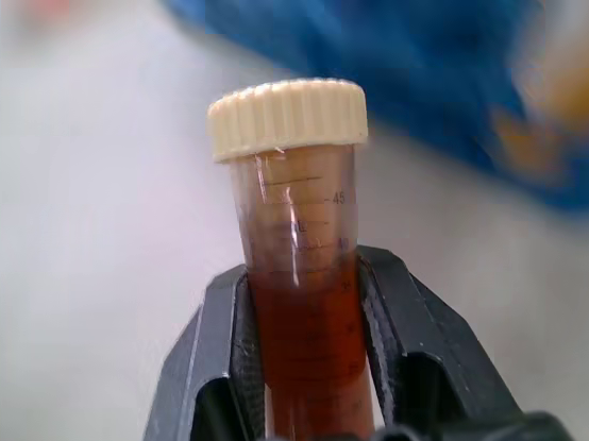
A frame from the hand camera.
(1) How wide do my fingers need to spread to hold the cap?
Solution: Approx. 1.1cm.
(2) How far does the cap extend at its longest?
Solution: Approx. 2.9cm.
(3) Need depth of the cap from the camera.
Solution: Approx. 7.1cm.
